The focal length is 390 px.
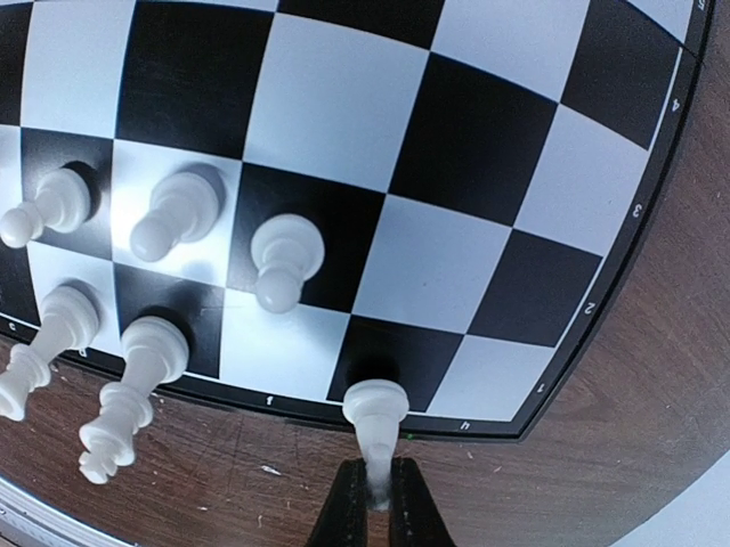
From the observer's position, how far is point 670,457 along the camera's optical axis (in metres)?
0.194

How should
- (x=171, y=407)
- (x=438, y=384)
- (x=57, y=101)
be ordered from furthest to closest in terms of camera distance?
(x=171, y=407) > (x=438, y=384) > (x=57, y=101)

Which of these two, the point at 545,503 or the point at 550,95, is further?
the point at 545,503

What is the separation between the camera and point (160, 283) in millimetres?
87

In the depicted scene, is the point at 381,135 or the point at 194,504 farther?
the point at 194,504

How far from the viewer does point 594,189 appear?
0.084 m

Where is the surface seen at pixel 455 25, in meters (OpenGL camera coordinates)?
(0.017, 0.049, -0.066)

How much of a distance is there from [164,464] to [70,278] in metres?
0.111

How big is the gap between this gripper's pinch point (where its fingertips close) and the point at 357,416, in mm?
18

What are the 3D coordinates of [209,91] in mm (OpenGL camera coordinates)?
(-33, 36, -68)

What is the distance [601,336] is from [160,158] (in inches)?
6.04

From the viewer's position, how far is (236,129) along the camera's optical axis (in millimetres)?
73

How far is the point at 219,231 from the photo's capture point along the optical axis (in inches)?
3.25

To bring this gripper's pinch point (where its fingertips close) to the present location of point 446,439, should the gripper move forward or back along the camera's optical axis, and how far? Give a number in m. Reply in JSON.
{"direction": "forward", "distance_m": 0.030}

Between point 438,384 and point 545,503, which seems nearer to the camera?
point 438,384

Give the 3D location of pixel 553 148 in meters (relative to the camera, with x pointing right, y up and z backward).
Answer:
(0.042, 0.028, -0.079)

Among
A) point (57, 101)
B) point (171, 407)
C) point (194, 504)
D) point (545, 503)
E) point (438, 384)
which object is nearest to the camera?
point (57, 101)

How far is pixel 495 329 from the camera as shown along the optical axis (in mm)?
101

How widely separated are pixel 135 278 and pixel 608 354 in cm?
16.6

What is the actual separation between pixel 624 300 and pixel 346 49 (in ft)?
0.409

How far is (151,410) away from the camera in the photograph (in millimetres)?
74

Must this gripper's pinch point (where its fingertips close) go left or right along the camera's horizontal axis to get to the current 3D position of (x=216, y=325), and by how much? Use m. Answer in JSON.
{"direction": "left", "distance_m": 0.041}

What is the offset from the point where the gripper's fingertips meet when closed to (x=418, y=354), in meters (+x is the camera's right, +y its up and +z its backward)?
(0.011, 0.032, -0.011)

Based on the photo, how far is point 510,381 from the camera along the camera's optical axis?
0.112m

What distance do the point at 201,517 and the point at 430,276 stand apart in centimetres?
19.6

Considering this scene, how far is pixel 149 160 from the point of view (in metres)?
0.073

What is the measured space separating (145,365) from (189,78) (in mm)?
67
